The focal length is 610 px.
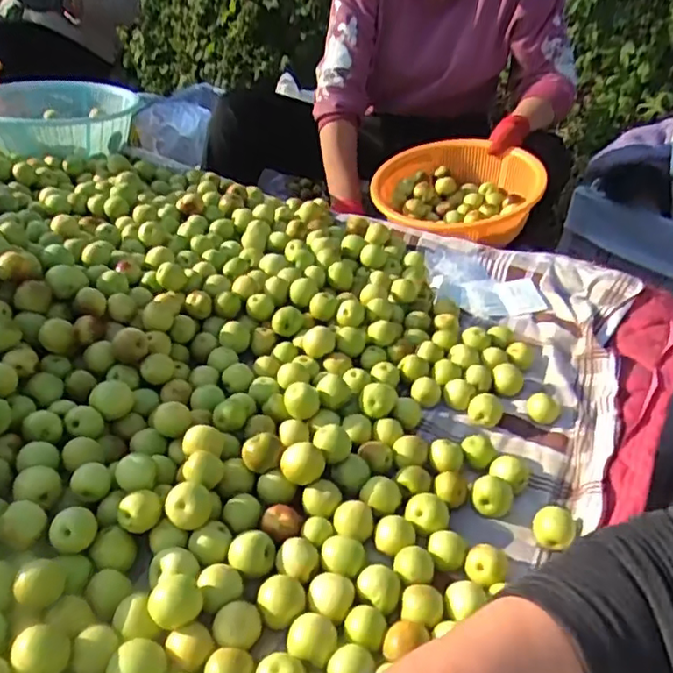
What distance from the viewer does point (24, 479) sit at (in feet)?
1.536

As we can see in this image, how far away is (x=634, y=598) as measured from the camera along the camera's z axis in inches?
11.74

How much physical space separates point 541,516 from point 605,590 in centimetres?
20.7

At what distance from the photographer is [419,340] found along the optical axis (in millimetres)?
696

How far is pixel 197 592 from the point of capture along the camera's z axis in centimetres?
42.5

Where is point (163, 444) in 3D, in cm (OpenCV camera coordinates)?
(-15.4, 9.7, 54.7)

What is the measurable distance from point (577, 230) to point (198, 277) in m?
1.170

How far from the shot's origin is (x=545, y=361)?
68.6cm

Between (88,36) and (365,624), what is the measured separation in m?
1.606

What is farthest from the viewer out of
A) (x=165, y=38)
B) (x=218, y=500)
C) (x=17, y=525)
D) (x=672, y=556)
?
(x=165, y=38)

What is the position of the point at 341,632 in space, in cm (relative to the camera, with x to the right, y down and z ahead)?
(0.3, 20.9, 43.2)

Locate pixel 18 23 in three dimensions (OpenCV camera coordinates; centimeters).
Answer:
(-78.5, -77.5, 151.5)

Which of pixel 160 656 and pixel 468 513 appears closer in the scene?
pixel 160 656

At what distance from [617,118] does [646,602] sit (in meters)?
1.912

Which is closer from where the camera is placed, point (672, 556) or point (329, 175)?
point (672, 556)

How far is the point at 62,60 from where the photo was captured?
1.617 metres

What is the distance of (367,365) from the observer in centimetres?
65.9

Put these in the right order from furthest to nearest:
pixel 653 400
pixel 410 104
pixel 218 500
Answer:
pixel 410 104, pixel 653 400, pixel 218 500

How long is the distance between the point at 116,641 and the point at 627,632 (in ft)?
1.038

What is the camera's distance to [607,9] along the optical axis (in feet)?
5.897

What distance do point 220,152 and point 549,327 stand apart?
86.0cm

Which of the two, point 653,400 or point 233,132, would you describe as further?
point 233,132

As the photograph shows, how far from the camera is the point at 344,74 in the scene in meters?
1.110
